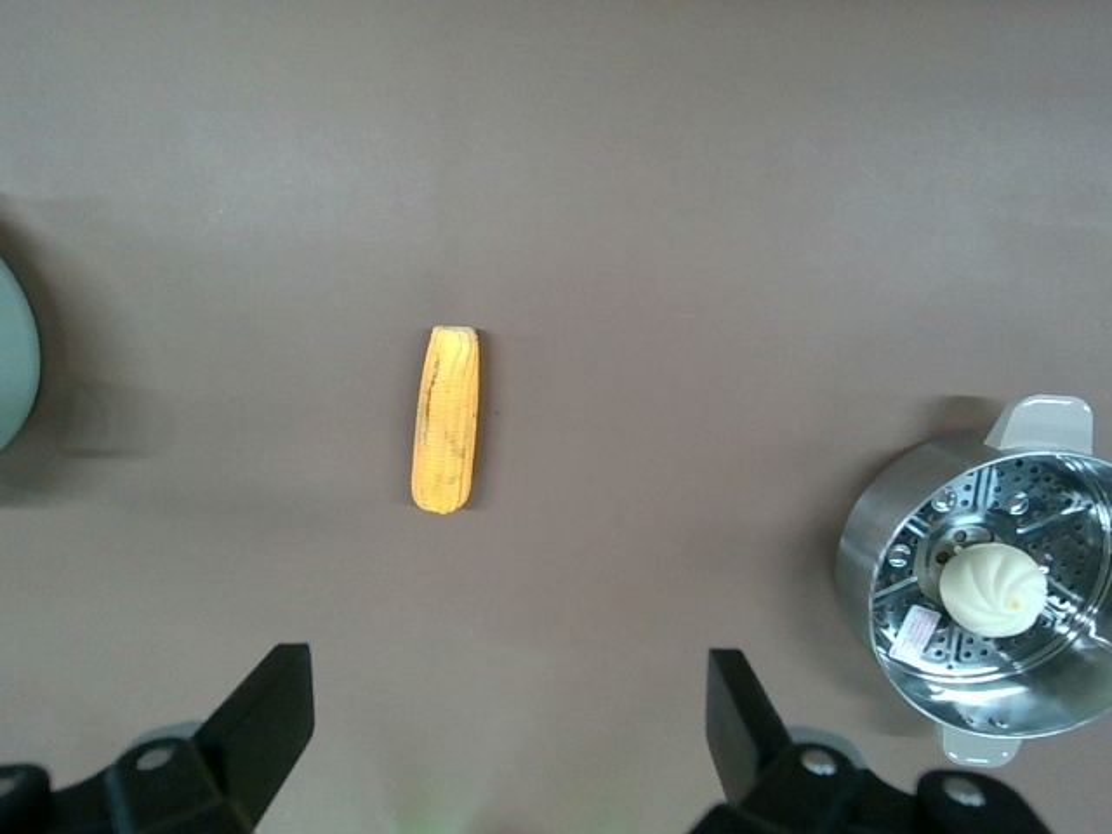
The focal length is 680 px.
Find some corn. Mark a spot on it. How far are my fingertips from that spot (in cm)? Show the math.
Where the fingertips would meet: at (516, 664), depth ~ 16.4 cm
Corn: at (449, 377), depth ~ 53.5 cm
Forward = object depth - fingertip depth = 53.5 - 16.4 = 37.1 cm
Right of the fingertips ~ -7.8 cm
Down from the fingertips ~ -9.3 cm
Distance = sqrt(forward**2 + right**2 + down**2) = sqrt(37.1**2 + (-7.8)**2 + (-9.3)**2) = 39.0 cm
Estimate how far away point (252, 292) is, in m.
0.572
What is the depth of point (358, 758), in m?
0.660
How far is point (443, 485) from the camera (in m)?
0.550
